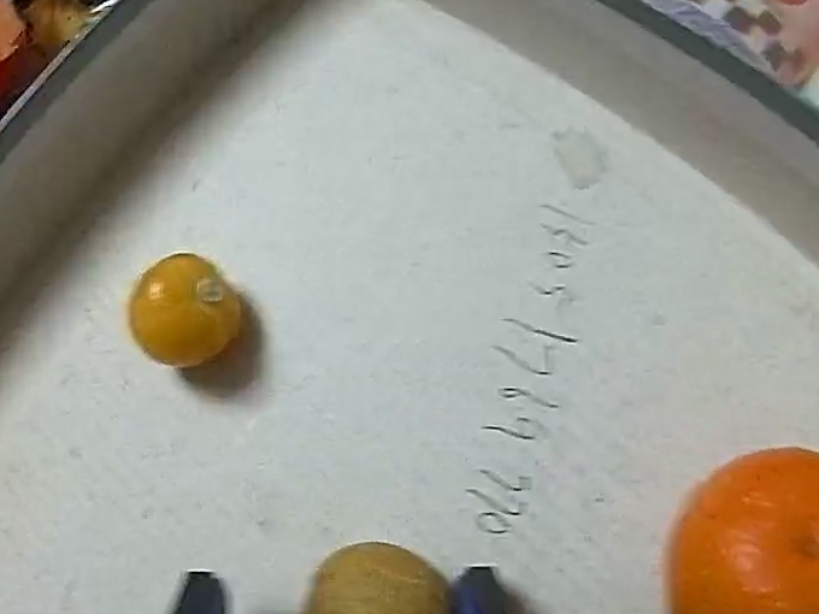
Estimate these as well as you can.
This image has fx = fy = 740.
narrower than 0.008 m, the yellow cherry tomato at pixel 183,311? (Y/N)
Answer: N
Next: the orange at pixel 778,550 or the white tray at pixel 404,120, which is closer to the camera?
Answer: Looks like the orange.
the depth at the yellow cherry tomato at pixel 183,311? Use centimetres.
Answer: Its depth is about 13.3 cm.
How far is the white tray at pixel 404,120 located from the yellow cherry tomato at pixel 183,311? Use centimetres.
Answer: 6.3 cm
